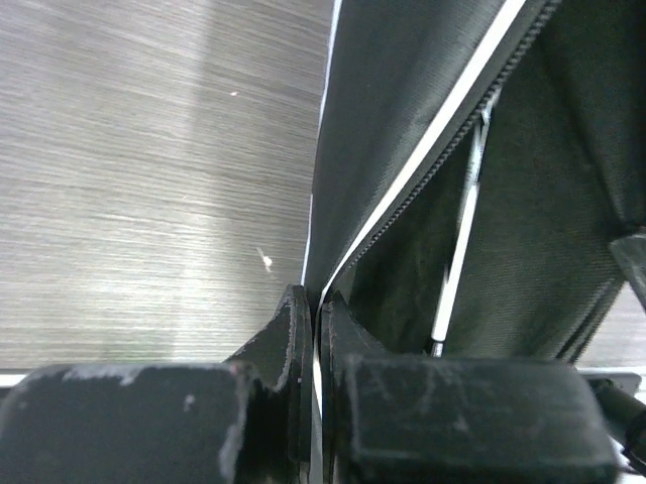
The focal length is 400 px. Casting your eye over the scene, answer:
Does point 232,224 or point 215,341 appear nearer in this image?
point 232,224

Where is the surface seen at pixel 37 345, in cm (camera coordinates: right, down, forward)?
(-19.8, 7.0, 27.1)

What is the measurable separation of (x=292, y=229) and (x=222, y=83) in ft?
0.384

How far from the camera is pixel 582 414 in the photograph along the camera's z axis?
34 mm

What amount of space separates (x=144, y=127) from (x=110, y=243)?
8.2cm

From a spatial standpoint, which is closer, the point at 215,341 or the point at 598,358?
the point at 215,341

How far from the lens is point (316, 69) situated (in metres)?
0.283

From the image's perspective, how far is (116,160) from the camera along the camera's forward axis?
0.255 meters

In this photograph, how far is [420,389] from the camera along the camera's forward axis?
0.037 metres

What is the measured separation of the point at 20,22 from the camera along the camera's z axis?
0.710 ft

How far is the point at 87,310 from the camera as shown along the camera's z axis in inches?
10.87

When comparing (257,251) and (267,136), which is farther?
(257,251)

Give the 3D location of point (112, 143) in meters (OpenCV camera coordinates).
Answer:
(-0.135, -0.064, 0.251)

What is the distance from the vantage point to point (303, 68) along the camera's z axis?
27.9 centimetres

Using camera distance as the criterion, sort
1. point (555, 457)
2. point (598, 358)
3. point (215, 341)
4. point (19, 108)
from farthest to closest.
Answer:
point (598, 358)
point (215, 341)
point (19, 108)
point (555, 457)

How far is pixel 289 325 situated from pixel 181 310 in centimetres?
22.6

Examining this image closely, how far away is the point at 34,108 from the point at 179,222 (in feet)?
0.348

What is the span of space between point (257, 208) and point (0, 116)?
0.162 m

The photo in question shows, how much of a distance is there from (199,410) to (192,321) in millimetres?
291

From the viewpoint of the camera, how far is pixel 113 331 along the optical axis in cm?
28.8

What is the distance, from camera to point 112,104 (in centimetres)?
24.4

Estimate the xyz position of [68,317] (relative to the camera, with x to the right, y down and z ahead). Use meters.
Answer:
(-0.178, 0.051, 0.272)

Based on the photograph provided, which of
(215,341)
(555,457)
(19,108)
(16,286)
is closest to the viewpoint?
(555,457)
